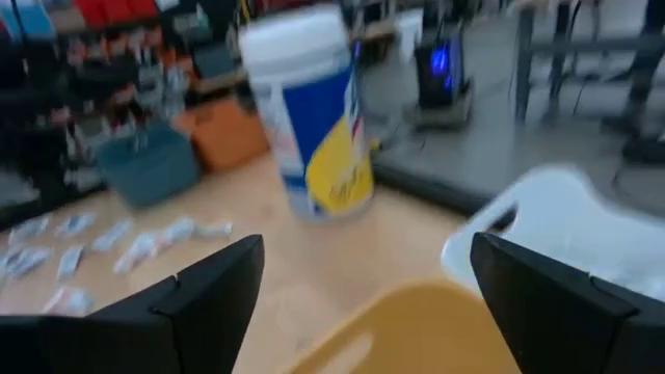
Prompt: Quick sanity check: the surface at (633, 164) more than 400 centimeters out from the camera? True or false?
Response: false

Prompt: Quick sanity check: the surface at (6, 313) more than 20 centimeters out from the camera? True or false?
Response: true

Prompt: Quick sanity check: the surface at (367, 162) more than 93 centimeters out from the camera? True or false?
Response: false

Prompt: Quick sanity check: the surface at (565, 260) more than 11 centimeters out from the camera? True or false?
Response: true

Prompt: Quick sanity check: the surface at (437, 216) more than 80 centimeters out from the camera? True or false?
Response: false

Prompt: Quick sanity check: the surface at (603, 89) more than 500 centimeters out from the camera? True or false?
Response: false

